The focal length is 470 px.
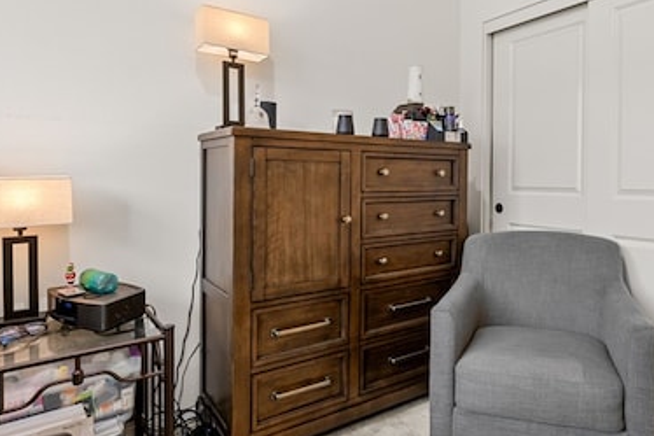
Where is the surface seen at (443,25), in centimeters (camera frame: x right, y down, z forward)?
(75, -124, 285)

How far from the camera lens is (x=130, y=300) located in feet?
5.77

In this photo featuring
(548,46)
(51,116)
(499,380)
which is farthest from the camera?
(548,46)

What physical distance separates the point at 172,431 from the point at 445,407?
0.91 metres

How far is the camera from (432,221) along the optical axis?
2230 mm

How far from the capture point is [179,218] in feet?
7.18

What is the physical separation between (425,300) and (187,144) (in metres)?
1.28

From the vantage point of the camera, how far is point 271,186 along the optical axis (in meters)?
1.82

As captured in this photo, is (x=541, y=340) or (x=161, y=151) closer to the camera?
(x=541, y=340)

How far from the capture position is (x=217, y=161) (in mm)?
1943

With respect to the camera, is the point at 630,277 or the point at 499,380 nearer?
the point at 499,380

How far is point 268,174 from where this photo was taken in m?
1.81

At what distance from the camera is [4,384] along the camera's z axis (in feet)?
5.19

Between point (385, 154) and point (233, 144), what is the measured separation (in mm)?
669

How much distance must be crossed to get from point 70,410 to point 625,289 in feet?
6.50

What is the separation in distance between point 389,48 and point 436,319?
5.48ft

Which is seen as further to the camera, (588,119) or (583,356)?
(588,119)

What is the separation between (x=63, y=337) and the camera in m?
1.71

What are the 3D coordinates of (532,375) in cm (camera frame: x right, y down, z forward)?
(69, 52, 154)

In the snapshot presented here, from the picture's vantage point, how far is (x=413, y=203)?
217 centimetres

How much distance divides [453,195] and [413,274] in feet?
1.44

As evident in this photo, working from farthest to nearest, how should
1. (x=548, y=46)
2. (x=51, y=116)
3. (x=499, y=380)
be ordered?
(x=548, y=46), (x=51, y=116), (x=499, y=380)

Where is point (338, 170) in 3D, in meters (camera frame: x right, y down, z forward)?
(0.06, -0.20, 1.95)
